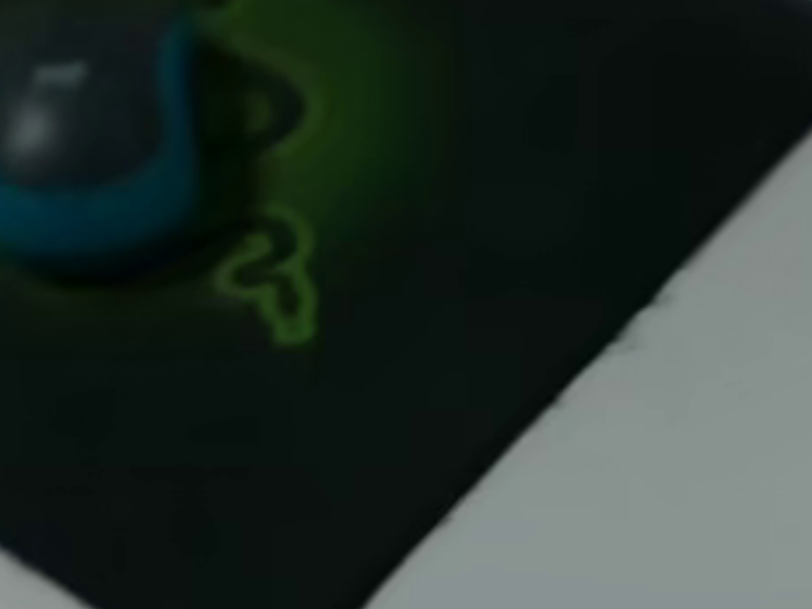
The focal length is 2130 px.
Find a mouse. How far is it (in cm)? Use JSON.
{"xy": [82, 124], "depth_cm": 49.2}
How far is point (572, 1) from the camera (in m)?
0.569
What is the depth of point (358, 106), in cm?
54.3
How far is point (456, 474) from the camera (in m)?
0.466
